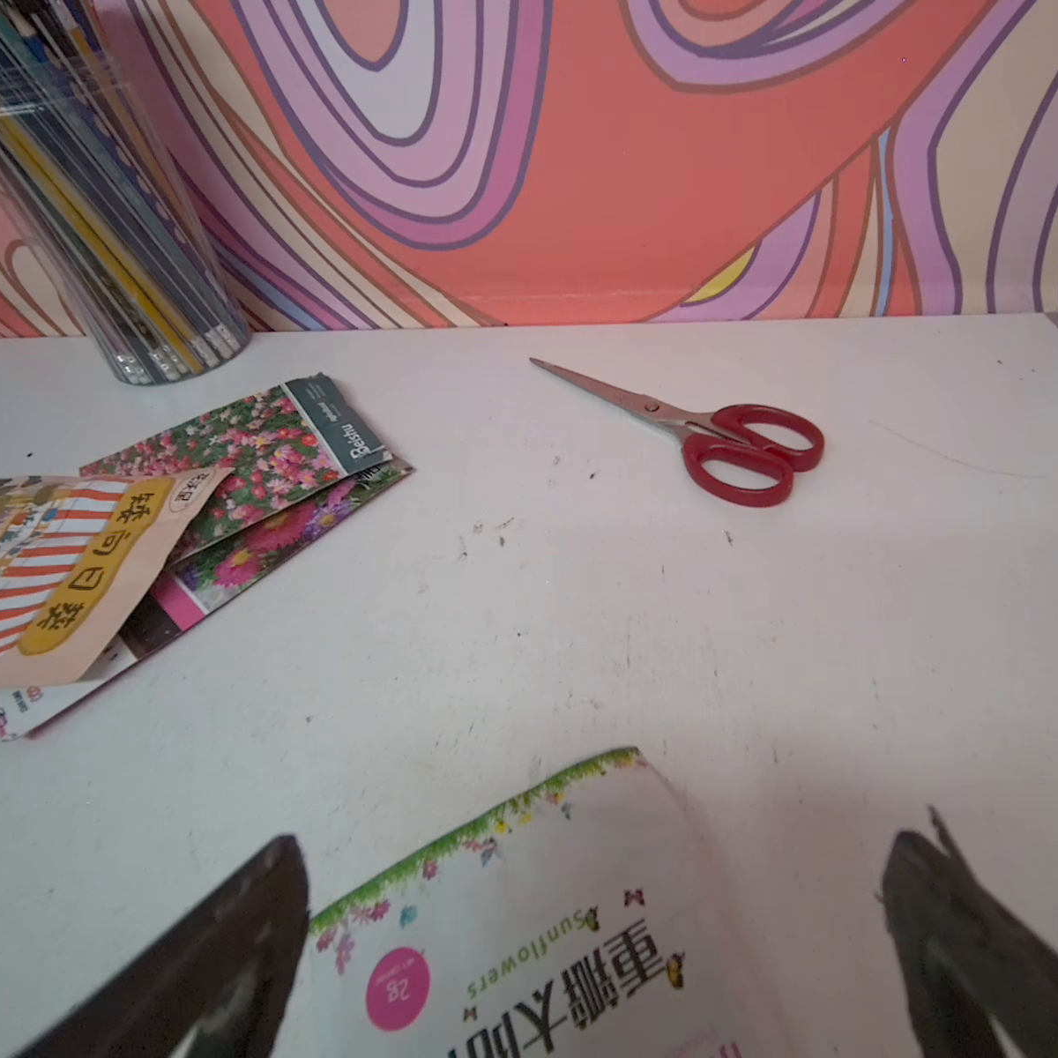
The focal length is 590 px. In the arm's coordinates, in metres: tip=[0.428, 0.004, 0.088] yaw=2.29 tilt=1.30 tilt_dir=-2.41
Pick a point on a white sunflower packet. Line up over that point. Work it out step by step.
White sunflower packet: pixel (562, 915)
Going straight down, the gripper lands at: (615, 988)
Error right in the image ≈ -0.014 m
Error up in the image ≈ 0.015 m
Image right, in the arm's axes = (cos(yaw), sin(yaw)) = (cos(2.29), sin(2.29)) = (-0.659, 0.752)
Image up, in the arm's axes = (-sin(yaw), cos(yaw)) = (-0.752, -0.659)
Move = error right × image right + error up × image up = -0.014 × (-0.659, 0.752) + 0.015 × (-0.752, -0.659) = (-0.002, -0.020) m
Goal = tip + move = (0.428, 0.004) + (-0.002, -0.020) = (0.426, -0.016) m
Distance to move = √((-0.002)² + (-0.020)²) = 0.02010 m
Lined up already (within 0.02 m)? 0.02010 ≥ 0.02, so no
